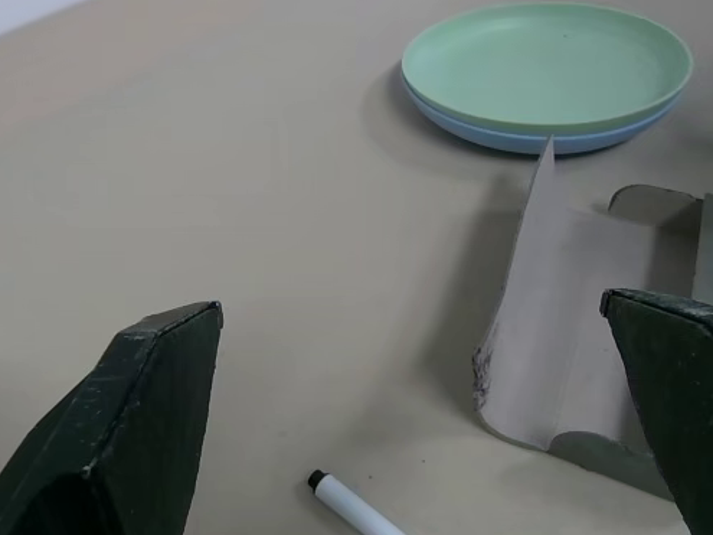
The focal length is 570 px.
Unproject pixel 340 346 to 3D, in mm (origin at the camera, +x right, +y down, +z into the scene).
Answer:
(-7, 38, 274)

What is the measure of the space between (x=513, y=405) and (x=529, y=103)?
22.3 centimetres

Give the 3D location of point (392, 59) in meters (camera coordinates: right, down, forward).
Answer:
(0.029, -0.165, 0.447)

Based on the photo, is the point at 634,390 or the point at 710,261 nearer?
the point at 634,390

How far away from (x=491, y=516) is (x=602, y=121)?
231 millimetres

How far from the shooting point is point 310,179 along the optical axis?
355mm

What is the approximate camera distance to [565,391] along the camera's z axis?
0.809 feet

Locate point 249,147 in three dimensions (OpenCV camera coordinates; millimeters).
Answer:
(-71, -80, 380)

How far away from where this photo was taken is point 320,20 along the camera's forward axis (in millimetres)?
501

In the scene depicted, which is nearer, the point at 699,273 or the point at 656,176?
the point at 699,273

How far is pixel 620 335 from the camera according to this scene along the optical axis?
101 millimetres

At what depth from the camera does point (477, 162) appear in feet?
1.165

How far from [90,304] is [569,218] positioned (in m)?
0.263

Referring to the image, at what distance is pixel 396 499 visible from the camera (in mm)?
227

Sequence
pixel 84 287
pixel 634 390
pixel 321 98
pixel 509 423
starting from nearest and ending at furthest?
pixel 634 390, pixel 509 423, pixel 84 287, pixel 321 98

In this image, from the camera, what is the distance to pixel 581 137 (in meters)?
0.335

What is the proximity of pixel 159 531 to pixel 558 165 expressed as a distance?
1.072ft

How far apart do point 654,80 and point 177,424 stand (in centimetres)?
41.3

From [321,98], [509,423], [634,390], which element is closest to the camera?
[634,390]

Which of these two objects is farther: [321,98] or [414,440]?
[321,98]

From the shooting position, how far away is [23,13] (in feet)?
1.939

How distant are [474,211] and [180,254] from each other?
0.552 ft

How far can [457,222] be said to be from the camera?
32.2 cm
